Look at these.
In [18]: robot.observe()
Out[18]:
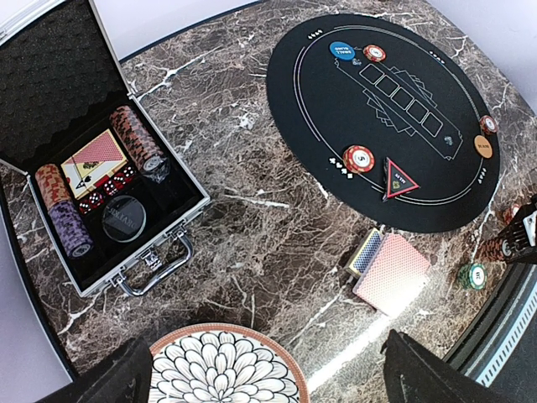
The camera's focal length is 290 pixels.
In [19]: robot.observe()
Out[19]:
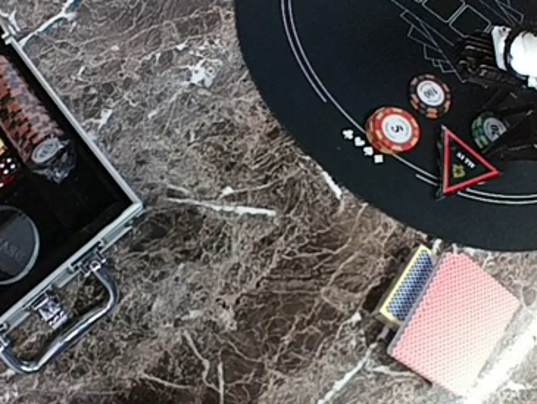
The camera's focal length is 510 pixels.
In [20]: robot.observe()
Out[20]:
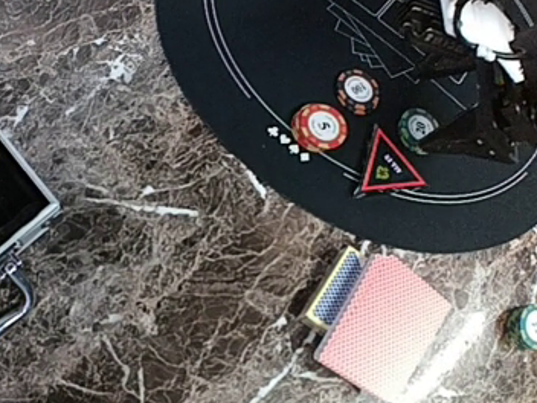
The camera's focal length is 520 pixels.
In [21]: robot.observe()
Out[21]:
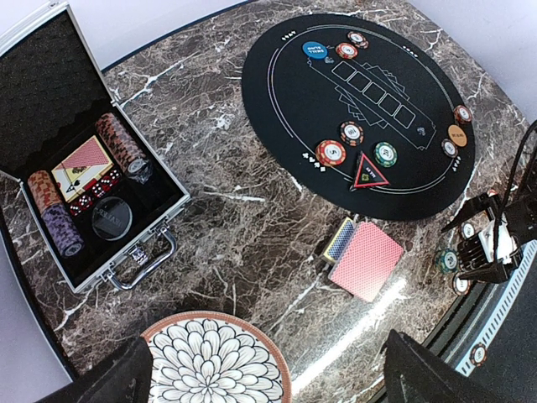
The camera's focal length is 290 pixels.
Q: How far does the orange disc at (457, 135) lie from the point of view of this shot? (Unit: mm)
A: 471 mm
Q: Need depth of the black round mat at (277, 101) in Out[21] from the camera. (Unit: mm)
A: 453 mm
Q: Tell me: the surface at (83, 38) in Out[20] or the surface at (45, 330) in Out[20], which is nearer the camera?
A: the surface at (45, 330) in Out[20]
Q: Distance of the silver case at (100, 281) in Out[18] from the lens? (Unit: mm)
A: 296 mm
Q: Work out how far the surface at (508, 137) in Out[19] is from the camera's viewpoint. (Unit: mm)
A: 391 mm
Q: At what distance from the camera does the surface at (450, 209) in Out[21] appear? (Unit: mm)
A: 421 mm
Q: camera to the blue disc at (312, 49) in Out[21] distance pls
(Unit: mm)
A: 499 mm
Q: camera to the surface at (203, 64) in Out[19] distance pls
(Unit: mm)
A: 433 mm
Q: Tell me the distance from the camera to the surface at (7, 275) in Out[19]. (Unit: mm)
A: 340 mm
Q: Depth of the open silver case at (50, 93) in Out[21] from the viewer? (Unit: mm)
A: 281 mm
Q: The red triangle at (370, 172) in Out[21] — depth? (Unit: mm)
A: 423 mm
